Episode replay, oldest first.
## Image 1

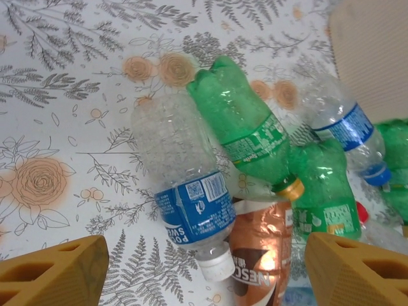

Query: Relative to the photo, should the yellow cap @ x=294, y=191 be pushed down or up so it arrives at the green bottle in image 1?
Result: Up.
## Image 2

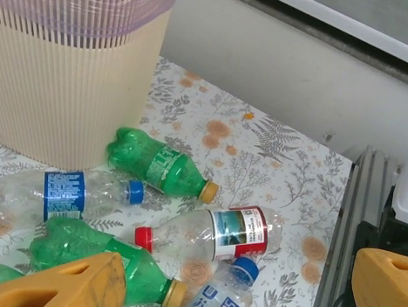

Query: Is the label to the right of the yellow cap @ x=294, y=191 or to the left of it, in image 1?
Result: Left.
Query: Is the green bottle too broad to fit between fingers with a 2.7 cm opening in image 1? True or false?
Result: True.
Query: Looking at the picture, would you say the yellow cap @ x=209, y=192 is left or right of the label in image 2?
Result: Right.
